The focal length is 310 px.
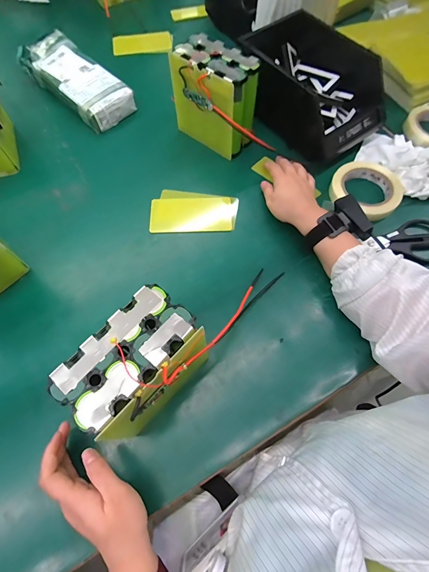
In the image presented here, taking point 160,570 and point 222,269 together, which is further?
point 222,269

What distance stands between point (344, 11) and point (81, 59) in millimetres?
706

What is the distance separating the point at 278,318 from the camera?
0.446 m

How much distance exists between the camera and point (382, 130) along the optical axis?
597 millimetres

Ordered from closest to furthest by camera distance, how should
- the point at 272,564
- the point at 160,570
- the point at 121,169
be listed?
1. the point at 272,564
2. the point at 160,570
3. the point at 121,169

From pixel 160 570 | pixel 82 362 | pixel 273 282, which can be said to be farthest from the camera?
pixel 273 282

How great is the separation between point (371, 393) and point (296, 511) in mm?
369

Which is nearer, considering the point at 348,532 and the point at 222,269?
the point at 348,532

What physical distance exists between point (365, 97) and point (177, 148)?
34.8cm

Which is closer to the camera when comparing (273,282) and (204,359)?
(204,359)

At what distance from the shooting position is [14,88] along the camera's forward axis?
672 mm

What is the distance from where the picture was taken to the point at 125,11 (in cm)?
76.6

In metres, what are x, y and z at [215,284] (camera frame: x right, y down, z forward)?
(0.002, -0.002, 0.474)

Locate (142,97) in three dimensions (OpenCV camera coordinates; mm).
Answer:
(-154, -406, 659)

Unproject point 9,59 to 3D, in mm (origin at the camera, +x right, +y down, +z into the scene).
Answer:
(-489, -542, 732)

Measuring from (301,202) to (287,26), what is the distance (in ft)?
1.214

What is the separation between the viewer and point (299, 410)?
395 millimetres

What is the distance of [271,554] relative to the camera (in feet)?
0.770

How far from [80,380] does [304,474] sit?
22.0cm

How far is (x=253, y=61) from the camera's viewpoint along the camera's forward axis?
0.471 m

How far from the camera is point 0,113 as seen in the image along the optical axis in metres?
0.548

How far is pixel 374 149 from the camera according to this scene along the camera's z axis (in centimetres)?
56.6

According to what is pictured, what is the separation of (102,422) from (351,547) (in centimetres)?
20.1
